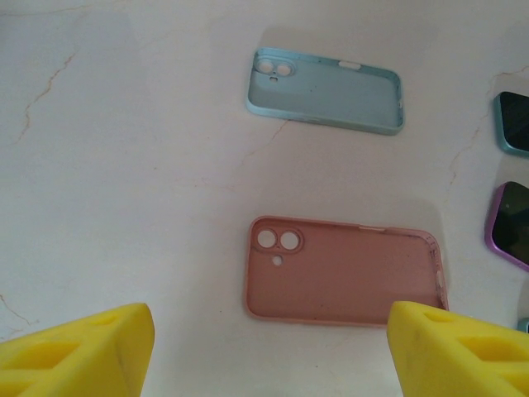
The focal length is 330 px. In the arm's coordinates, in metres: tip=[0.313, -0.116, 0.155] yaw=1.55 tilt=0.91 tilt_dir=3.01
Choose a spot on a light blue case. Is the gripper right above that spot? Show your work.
Light blue case: pixel (325, 91)
Where the gripper would land: (242, 339)
Offset right in the image ≈ 0.072 m
Offset up in the image ≈ 0.219 m
Image right, in the arm's axes = (cos(yaw), sin(yaw)) = (cos(1.55), sin(1.55)) = (0.021, 1.000)
Image up, in the arm's axes = (-sin(yaw), cos(yaw)) = (-1.000, 0.021)
Move = offset right · image right + offset up · image up = 0.072 · (0.021, 1.000) + 0.219 · (-1.000, 0.021) = (-0.217, 0.077) m
Target = tip + move = (0.313, -0.116) + (-0.217, 0.077) = (0.096, -0.039) m
Length of the move = √((-0.217)² + 0.077²) = 0.230 m
Lined up (within 0.02 m)? 0.230 ≥ 0.02, so no
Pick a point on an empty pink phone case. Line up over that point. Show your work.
Empty pink phone case: pixel (343, 271)
Where the gripper would land: (242, 339)
Offset right in the image ≈ 0.074 m
Offset up in the image ≈ 0.048 m
Image right, in the arm's axes = (cos(yaw), sin(yaw)) = (cos(1.55), sin(1.55)) = (0.021, 1.000)
Image up, in the arm's axes = (-sin(yaw), cos(yaw)) = (-1.000, 0.021)
Move = offset right · image right + offset up · image up = 0.074 · (0.021, 1.000) + 0.048 · (-1.000, 0.021) = (-0.046, 0.075) m
Target = tip + move = (0.313, -0.116) + (-0.046, 0.075) = (0.267, -0.041) m
Length of the move = √((-0.046)² + 0.075²) = 0.088 m
Lined up to begin with (within 0.02 m)? 0.088 ≥ 0.02, so no
